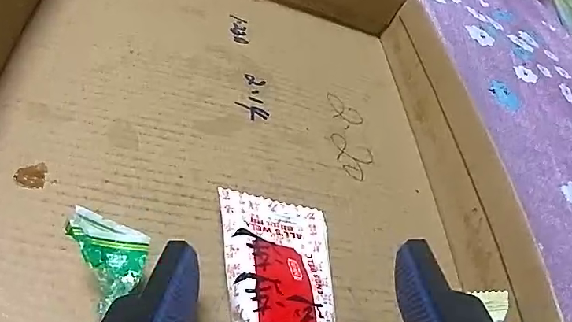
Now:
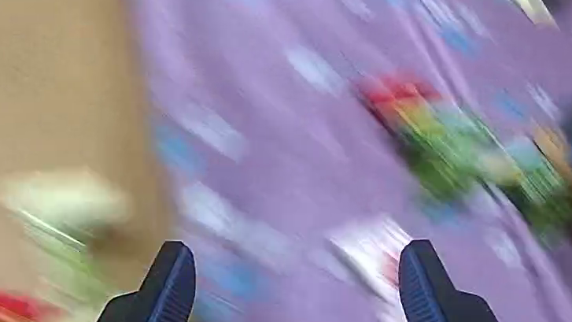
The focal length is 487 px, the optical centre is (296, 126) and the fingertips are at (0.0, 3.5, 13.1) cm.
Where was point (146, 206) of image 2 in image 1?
[536, 318]
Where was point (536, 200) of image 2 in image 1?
out of view
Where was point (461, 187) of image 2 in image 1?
out of view
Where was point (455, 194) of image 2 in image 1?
out of view
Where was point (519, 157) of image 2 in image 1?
out of view
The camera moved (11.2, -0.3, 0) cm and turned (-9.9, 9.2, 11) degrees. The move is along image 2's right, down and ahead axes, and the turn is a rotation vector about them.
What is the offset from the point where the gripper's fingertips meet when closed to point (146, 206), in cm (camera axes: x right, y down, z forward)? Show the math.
In image 1: (536, 318)
Lens distortion: too large to triangulate
Estimated depth ≈ 15.6 cm
Right of the camera ≈ -5.0 cm
Down from the camera ≈ 2.7 cm
From the fingertips = (right, down, depth) − fingertips = (-5.0, 2.7, 15.6) − (0.0, 3.5, 13.1) = (-5.0, -0.8, 2.5) cm
Between the fingers? no
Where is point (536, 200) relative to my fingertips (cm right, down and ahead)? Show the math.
In image 1: out of view, so can't triangulate
Estimated depth ≈ 24.8 cm
Right of the camera ≈ 13.5 cm
Down from the camera ≈ 4.2 cm
From the fingertips = (right, down, depth) − fingertips = (13.5, 4.2, 24.8) − (0.0, 3.5, 13.1) = (13.5, 0.7, 11.7) cm
Between the fingers? no
